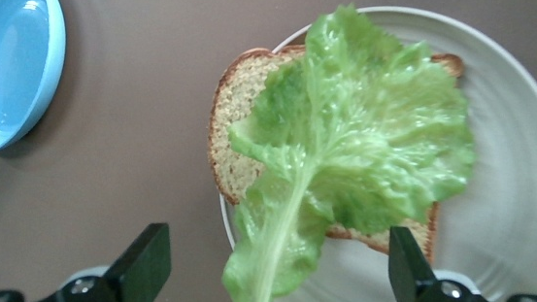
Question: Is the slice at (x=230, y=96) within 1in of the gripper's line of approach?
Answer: nope

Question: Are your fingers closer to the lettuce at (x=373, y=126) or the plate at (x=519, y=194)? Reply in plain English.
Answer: Out of the lettuce at (x=373, y=126) and the plate at (x=519, y=194), the TCP is closer to the lettuce.

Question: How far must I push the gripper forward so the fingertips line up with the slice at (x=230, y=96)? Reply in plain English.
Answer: Projected onto the approach axis, the distance from the fingertips to the slice at (x=230, y=96) comes to 2.8in.

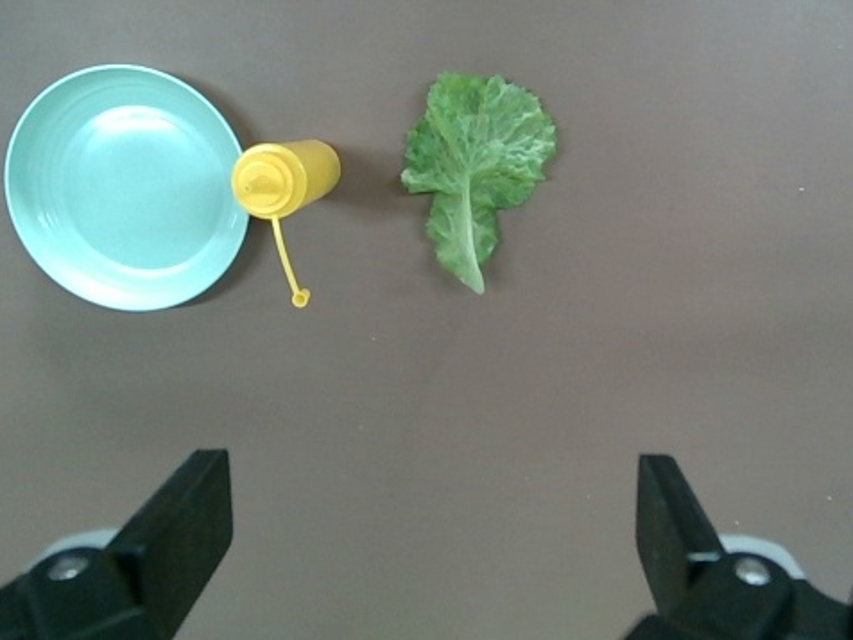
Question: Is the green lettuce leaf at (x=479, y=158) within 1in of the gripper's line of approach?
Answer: nope

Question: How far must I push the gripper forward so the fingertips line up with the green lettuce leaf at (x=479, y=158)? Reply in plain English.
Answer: Projected onto the approach axis, the distance from the fingertips to the green lettuce leaf at (x=479, y=158) comes to 15.6in.

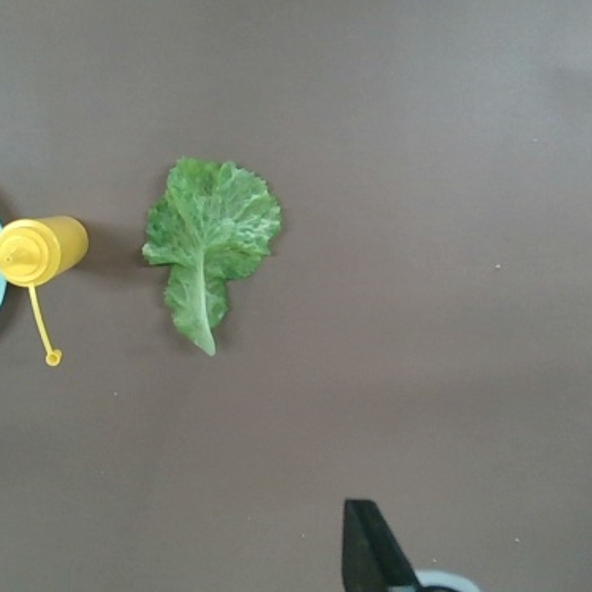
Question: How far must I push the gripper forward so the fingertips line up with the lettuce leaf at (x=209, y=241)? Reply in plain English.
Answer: Projected onto the approach axis, the distance from the fingertips to the lettuce leaf at (x=209, y=241) comes to 15.4in.

